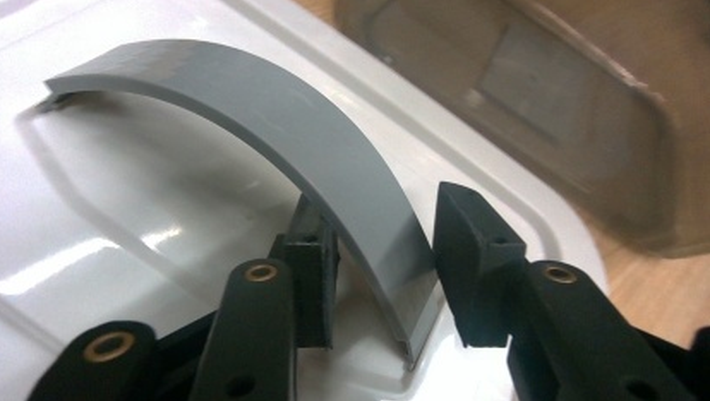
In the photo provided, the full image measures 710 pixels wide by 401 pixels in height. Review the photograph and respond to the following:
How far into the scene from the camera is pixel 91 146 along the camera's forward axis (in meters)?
0.114

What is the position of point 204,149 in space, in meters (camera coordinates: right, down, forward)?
(-0.051, -0.017, 0.125)

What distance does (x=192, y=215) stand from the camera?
0.376 feet

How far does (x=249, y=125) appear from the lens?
74mm

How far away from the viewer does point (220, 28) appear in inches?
5.93

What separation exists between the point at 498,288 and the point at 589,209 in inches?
4.86

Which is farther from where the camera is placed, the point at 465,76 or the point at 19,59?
the point at 465,76

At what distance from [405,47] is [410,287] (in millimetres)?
132

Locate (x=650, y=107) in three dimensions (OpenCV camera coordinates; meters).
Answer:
(0.185, -0.058, 0.232)

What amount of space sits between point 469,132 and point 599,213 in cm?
7.2

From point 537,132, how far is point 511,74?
0.038 meters

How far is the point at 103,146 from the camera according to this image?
4.53 inches

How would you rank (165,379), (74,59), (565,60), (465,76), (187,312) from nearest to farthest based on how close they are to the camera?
1. (165,379)
2. (187,312)
3. (74,59)
4. (465,76)
5. (565,60)

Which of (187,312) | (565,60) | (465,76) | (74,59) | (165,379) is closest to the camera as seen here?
(165,379)

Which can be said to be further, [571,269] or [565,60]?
[565,60]

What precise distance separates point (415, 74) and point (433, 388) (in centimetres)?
13.2

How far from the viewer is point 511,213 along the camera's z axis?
157 millimetres

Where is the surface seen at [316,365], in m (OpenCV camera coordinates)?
(-0.010, 0.045, 0.100)

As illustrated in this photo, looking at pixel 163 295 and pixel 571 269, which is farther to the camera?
pixel 163 295

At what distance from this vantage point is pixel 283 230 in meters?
0.121

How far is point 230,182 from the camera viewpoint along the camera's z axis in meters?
0.123

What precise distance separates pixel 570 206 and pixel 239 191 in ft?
0.468

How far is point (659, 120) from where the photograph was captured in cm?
22.8
